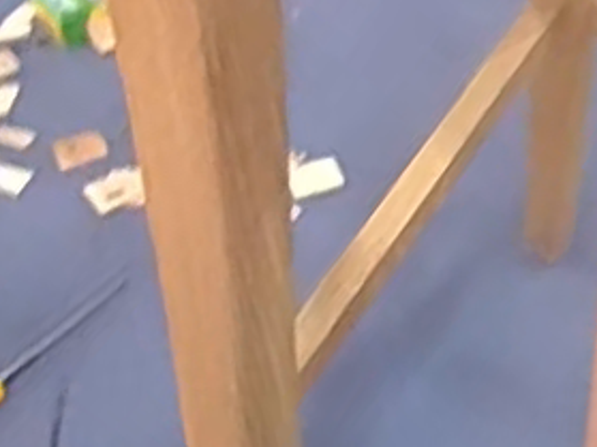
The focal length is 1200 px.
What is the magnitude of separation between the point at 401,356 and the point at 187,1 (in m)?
0.53

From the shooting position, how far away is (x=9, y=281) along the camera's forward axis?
3.318 feet

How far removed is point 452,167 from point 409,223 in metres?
0.06

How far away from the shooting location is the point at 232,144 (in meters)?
0.43

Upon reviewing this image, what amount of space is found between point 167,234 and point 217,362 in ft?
0.23

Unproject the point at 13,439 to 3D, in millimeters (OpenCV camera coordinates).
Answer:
(-208, 158, 878)

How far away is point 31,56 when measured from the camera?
4.089 feet

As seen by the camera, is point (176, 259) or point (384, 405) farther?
point (384, 405)

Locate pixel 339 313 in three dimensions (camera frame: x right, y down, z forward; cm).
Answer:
(2.1, 4.6, 60.7)

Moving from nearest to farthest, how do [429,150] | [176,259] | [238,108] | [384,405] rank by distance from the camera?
[238,108] → [176,259] → [429,150] → [384,405]

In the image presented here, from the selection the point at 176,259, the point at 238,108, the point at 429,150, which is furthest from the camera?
the point at 429,150

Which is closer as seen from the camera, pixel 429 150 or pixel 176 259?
pixel 176 259

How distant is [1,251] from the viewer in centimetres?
104.4

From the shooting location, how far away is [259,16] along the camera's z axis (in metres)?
0.41

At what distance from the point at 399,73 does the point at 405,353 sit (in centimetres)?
37.8

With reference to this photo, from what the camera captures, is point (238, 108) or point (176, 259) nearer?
point (238, 108)

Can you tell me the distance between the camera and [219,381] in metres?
0.51

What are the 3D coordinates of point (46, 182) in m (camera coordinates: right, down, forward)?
(-0.234, -0.038, 1.113)

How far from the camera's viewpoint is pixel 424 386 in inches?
33.91

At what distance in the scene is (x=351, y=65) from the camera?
117.3 cm

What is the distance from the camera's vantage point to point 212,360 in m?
0.51

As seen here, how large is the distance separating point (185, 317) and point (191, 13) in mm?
151

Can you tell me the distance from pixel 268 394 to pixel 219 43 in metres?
0.18
